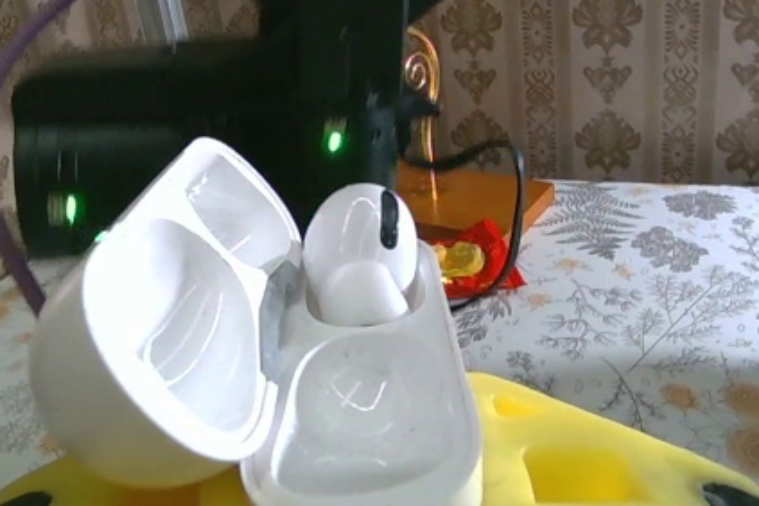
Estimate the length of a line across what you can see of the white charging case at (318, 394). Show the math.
Real size: about 3.8 cm
Edges: (92, 253), (480, 496)
Size in pixels = sqrt((480 - 92)^2 + (496 - 253)^2) = 458 px
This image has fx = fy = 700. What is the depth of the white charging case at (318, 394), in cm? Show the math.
Distance from the camera = focal length * real size / size in pixels = 700 * 3.8 / 458 = 5.8 cm
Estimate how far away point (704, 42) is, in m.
0.68
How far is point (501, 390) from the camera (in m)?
0.08
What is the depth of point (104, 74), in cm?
21.1
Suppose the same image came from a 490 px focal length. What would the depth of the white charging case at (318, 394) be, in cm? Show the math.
Distance from the camera = focal length * real size / size in pixels = 490 * 3.8 / 458 = 4.1 cm
